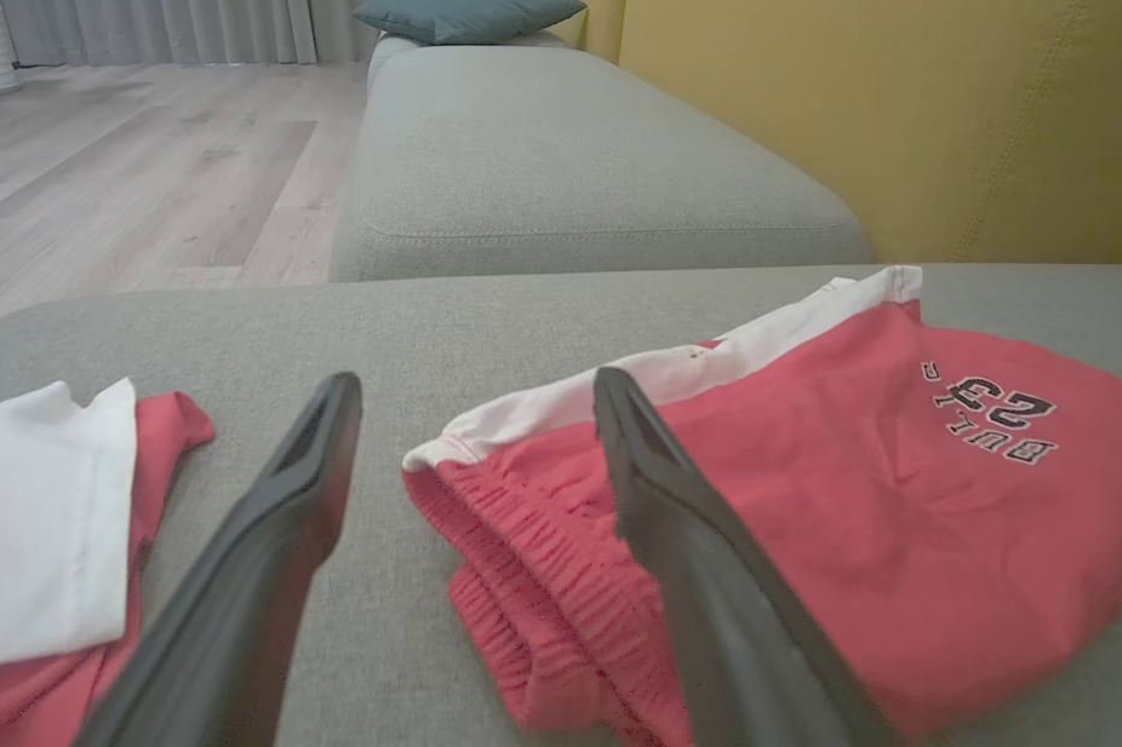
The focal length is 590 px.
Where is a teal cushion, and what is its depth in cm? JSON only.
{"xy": [468, 6], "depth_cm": 150.3}
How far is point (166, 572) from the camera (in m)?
0.20
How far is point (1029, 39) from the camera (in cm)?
48.3
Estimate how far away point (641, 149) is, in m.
0.68
